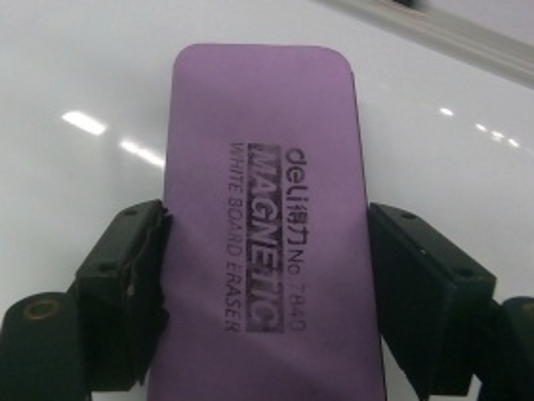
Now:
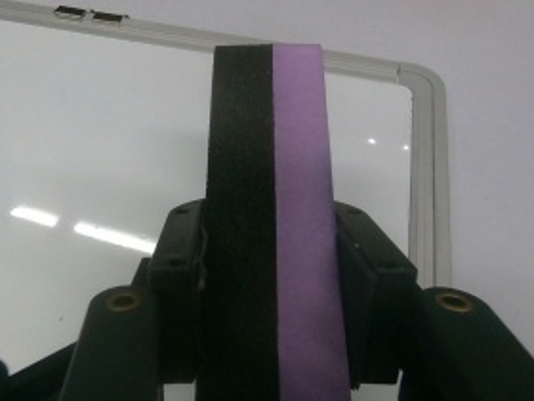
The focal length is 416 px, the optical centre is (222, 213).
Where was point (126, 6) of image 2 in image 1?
out of view
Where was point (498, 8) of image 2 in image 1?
out of view
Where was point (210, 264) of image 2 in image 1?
on the gripper
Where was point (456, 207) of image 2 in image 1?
out of view
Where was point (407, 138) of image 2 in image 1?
out of view
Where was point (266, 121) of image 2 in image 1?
moved
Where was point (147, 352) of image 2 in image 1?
on the gripper
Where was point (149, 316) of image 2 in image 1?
on the gripper
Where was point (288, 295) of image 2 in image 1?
moved
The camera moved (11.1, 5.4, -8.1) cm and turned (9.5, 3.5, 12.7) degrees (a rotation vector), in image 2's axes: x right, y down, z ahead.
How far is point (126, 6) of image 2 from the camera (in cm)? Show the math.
Match in image 1: out of view, so can't triangulate
Depth ≈ 27.5 cm
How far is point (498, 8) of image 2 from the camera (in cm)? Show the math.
Match in image 1: out of view, so can't triangulate
Depth ≈ 27.8 cm
